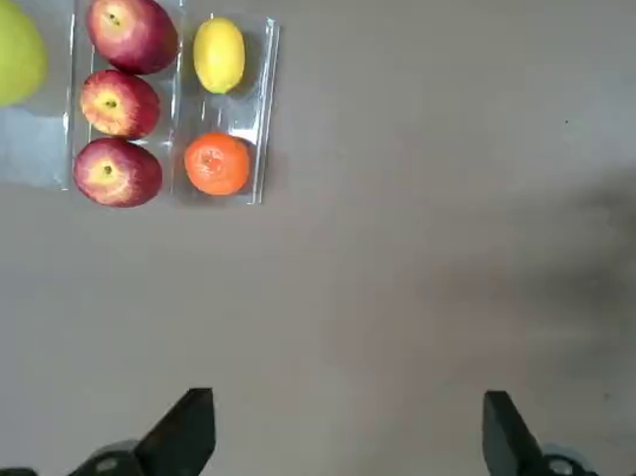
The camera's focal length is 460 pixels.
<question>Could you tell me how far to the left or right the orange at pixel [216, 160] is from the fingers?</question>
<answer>181 mm to the left, roughly.</answer>
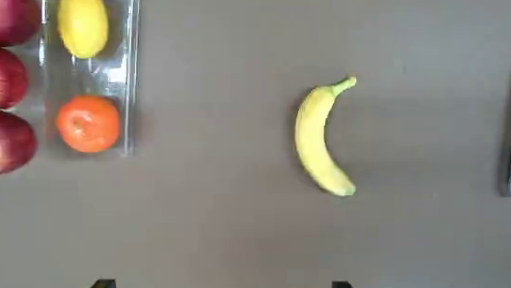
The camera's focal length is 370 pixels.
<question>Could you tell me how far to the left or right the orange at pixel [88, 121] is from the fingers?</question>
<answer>190 mm to the left, roughly.</answer>
